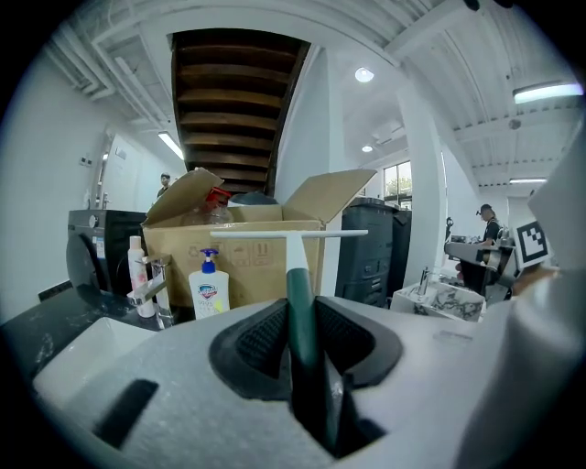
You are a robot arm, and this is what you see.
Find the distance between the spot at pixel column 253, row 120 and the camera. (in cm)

130

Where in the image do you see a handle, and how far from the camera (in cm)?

column 298, row 284, 11 centimetres

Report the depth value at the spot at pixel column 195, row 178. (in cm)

34

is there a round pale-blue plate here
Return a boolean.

false

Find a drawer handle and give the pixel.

not found

